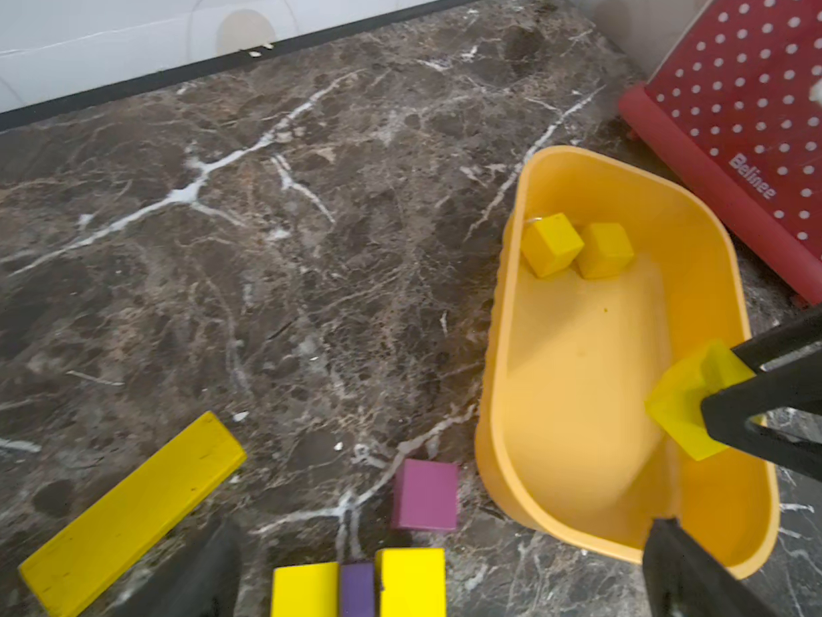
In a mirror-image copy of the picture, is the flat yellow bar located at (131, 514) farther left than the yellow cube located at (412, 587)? no
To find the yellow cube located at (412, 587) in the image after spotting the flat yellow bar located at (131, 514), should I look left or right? right
